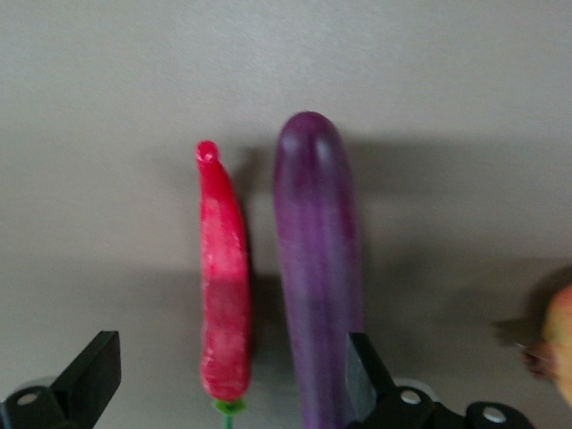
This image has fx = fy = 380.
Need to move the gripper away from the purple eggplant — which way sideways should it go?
left

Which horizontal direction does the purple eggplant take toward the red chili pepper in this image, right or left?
left

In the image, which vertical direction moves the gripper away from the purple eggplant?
down

